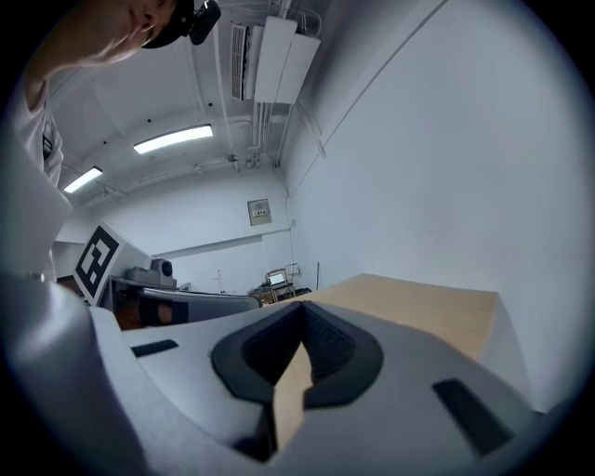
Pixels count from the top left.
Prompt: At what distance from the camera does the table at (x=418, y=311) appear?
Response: The depth is 1.5ft.

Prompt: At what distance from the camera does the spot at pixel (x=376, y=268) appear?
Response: The depth is 3.4ft.

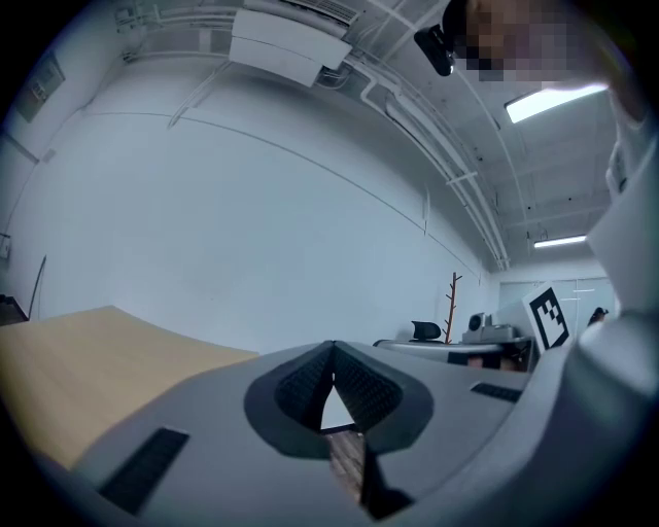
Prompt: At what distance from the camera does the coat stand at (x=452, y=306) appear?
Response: The depth is 4.5ft.

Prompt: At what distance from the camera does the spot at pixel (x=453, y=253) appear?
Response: The depth is 6.3ft.

